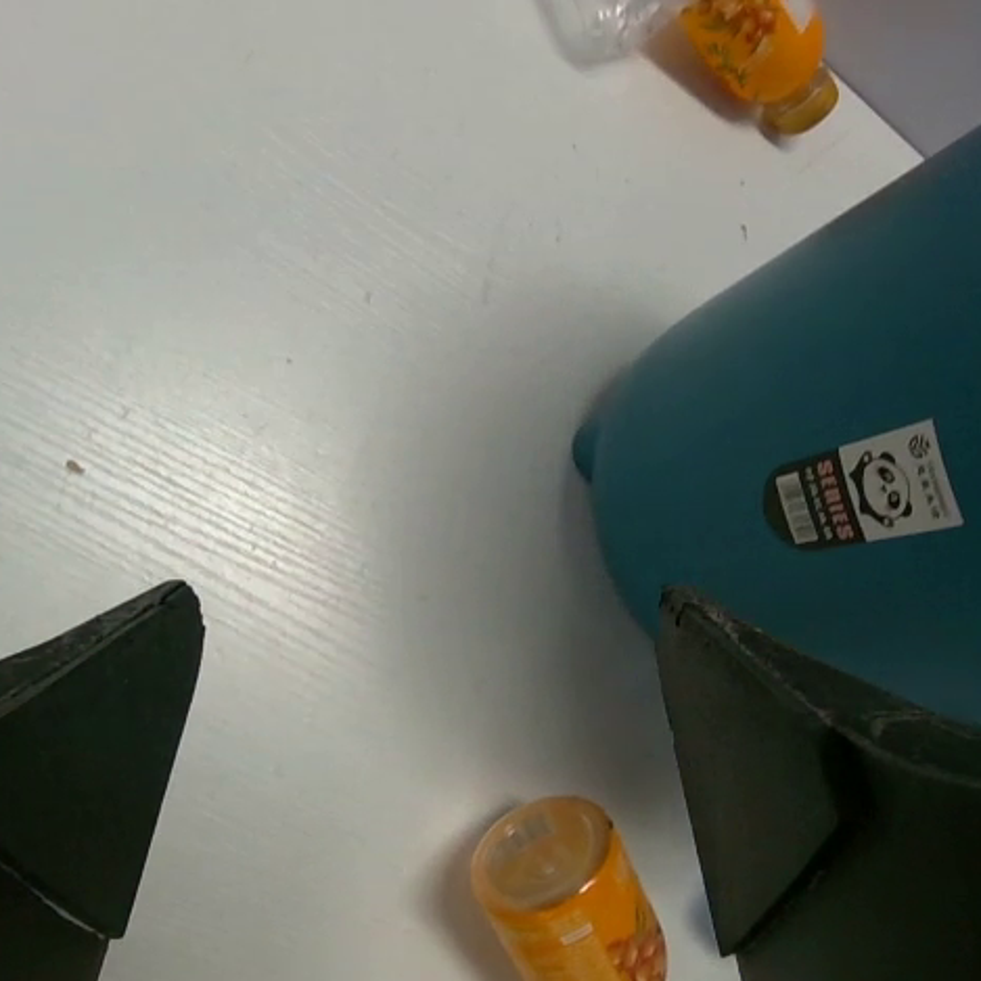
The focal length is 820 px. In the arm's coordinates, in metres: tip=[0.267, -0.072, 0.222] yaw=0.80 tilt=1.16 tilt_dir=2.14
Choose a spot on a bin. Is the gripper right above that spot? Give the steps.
Bin: at (890, 356)
Spot straight below the gripper: (203, 650)
Offset right in the picture ≈ 0.146 m
Offset up in the picture ≈ 0.076 m
Picture right, in the arm's axes = (cos(yaw), sin(yaw)) = (cos(0.80), sin(0.80)) = (0.697, 0.717)
Picture up, in the arm's axes = (-sin(yaw), cos(yaw)) = (-0.717, 0.697)
Move = offset right · picture right + offset up · picture up = 0.146 · (0.697, 0.717) + 0.076 · (-0.717, 0.697) = (0.047, 0.158) m
Goal = tip + move = (0.267, -0.072) + (0.047, 0.158) = (0.314, 0.086) m
Distance to move = √(0.047² + 0.158²) = 0.165 m
Lined up (within 0.02 m)? 0.165 ≥ 0.02, so no
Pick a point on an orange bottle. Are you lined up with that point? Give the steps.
Orange bottle: at (574, 906)
Spot straight below the gripper: (203, 650)
Offset right in the picture ≈ 0.129 m
Offset up in the picture ≈ -0.096 m
Picture right, in the arm's axes = (cos(yaw), sin(yaw)) = (cos(0.80), sin(0.80)) = (0.697, 0.717)
Picture up, in the arm's axes = (-sin(yaw), cos(yaw)) = (-0.717, 0.697)
Move = offset right · picture right + offset up · picture up = 0.129 · (0.697, 0.717) + (-0.096) · (-0.717, 0.697) = (0.159, 0.026) m
Goal = tip + move = (0.267, -0.072) + (0.159, 0.026) = (0.426, -0.046) m
Distance to move = √(0.159² + 0.026²) = 0.161 m
Lined up (within 0.02 m)? 0.161 ≥ 0.02, so no
